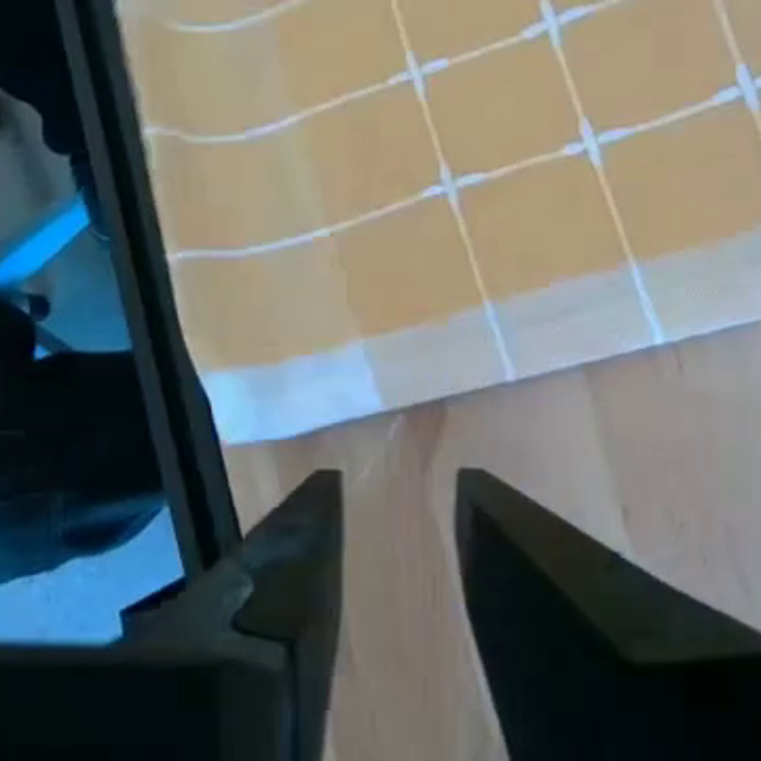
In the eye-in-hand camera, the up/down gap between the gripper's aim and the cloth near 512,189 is 41 mm up.
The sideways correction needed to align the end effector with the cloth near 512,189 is 30 mm to the right.
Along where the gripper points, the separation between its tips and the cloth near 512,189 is 76 mm.
